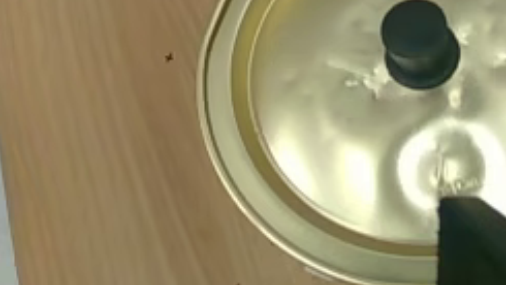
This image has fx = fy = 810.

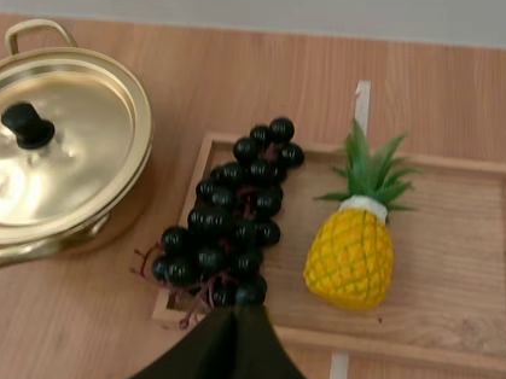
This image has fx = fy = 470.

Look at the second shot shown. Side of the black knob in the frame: left.
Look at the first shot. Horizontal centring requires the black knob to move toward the left.
